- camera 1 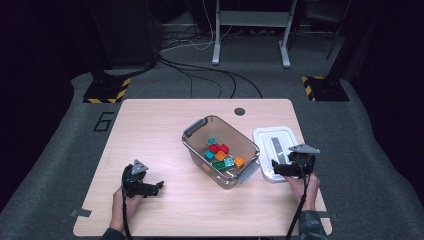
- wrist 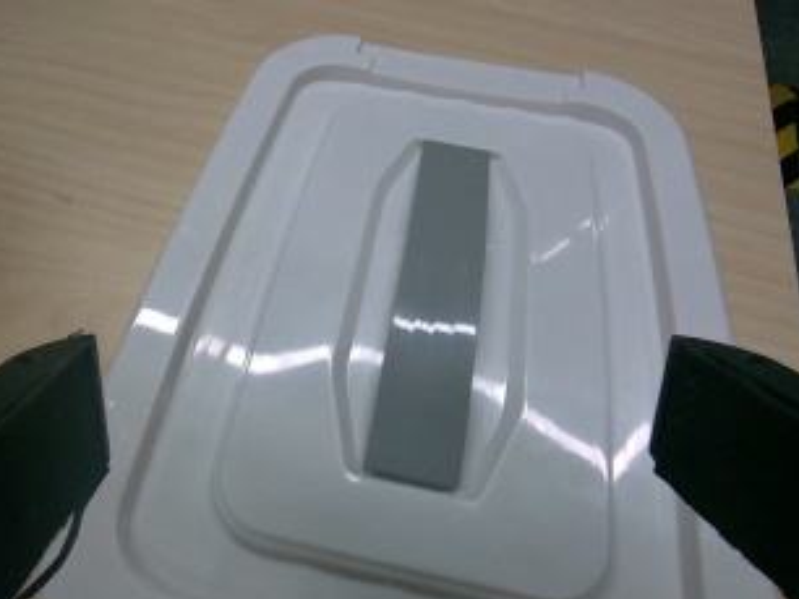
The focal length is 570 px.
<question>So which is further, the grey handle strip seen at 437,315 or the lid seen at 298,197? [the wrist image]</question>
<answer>The lid</answer>
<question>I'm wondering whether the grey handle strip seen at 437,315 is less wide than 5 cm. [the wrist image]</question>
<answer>Yep</answer>
